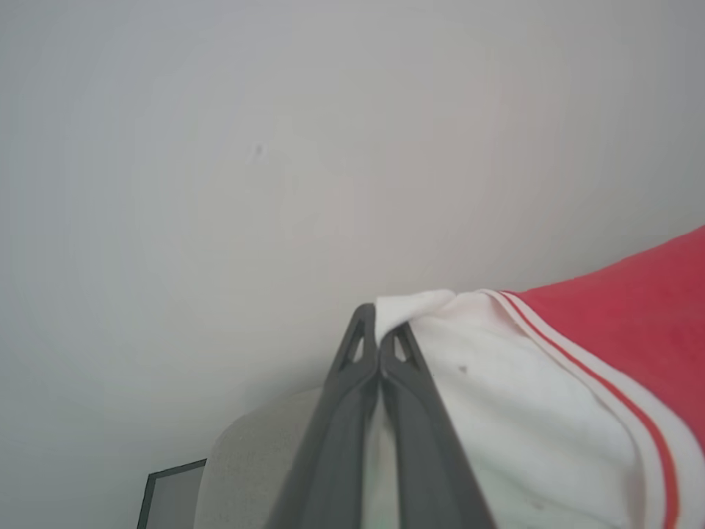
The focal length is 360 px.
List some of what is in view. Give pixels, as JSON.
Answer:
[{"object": "dark-framed panel", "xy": [169, 496]}]

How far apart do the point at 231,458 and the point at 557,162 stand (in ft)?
1.837

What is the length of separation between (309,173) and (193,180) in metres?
0.122

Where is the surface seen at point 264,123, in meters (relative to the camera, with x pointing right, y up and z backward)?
(-0.086, 0.140, -0.360)

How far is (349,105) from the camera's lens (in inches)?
13.92

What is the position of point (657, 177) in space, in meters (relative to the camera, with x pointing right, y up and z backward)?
(0.419, 0.120, -0.447)

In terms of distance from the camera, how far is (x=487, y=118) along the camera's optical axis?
373mm

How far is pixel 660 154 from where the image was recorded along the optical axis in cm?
42.3

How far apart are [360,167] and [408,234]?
0.120 metres

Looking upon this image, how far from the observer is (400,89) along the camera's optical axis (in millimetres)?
347

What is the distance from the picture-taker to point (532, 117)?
37.6cm

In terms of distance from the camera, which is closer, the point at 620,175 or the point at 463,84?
the point at 463,84

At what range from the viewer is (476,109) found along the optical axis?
0.365m

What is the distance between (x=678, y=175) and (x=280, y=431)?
0.649 m

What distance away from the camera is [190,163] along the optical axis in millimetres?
382

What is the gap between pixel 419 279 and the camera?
53.4 cm
